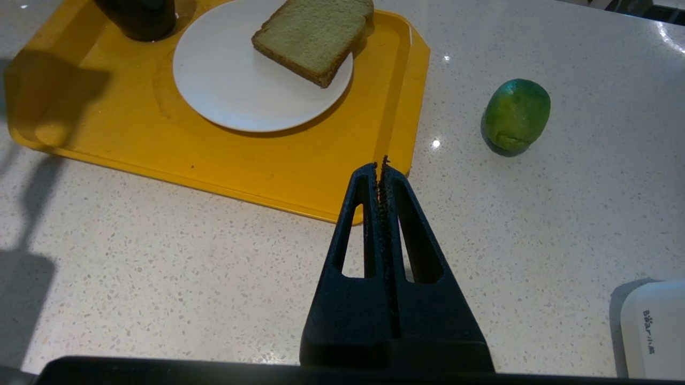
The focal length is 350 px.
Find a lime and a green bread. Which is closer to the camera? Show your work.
Lime: pixel (516, 114), depth ≈ 34.3 cm
Green bread: pixel (314, 36), depth ≈ 40.1 cm
Depths: 34.3 < 40.1
Answer: lime
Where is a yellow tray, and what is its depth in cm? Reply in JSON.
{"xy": [161, 145], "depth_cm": 36.7}
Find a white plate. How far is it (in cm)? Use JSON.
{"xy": [225, 91], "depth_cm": 37.3}
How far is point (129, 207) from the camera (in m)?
0.34
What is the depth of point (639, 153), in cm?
38.9
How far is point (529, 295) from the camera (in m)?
0.33
